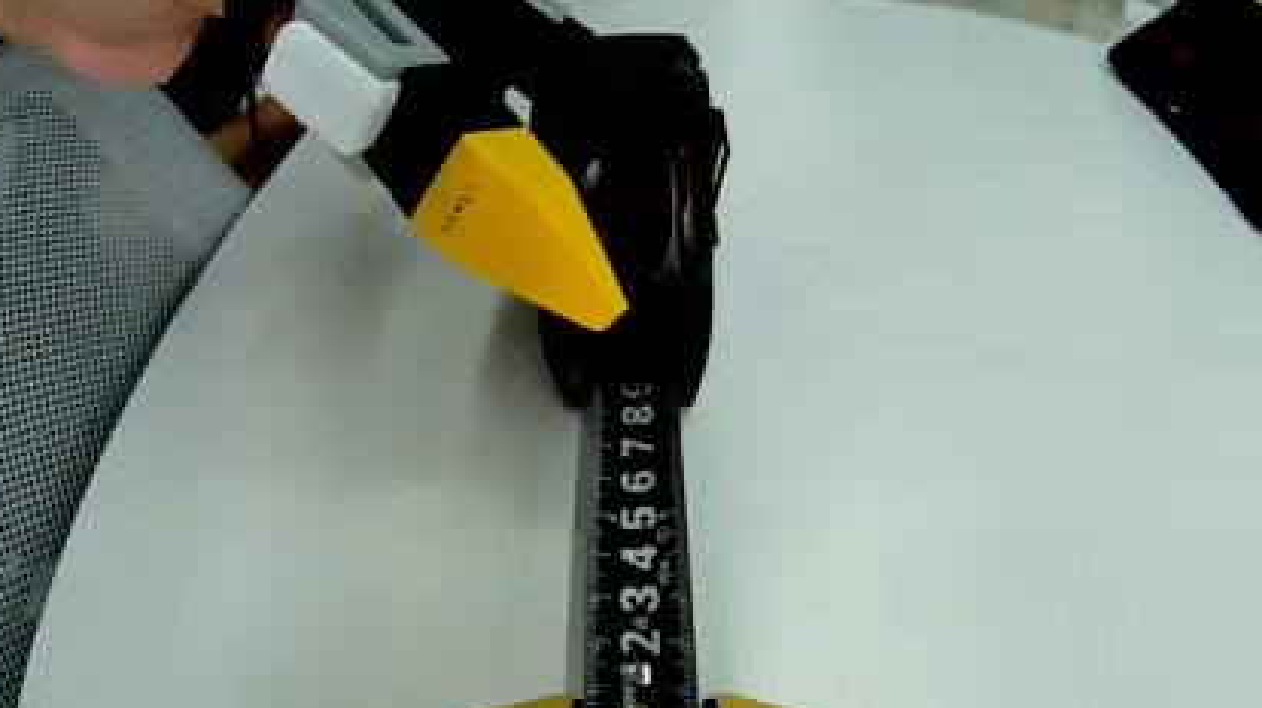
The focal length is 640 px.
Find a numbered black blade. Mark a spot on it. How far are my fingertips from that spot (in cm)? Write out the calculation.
Where the fingertips would meet: pixel (664, 671), depth ≈ 12.5 cm
Numbered black blade: pixel (640, 630), depth ≈ 12.0 cm
Forward = object depth − fingertip depth = 12.0 − 12.5 = -0.5 cm
Right of the fingertips ≈ -0.5 cm
Down from the fingertips ≈ -1.2 cm
Total distance = √(forward² + right² + down²) = √((-0.5)² + (-0.5)² + (-1.2)²) = 1.4 cm
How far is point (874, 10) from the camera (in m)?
0.406
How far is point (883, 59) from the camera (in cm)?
34.0
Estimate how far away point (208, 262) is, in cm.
26.5
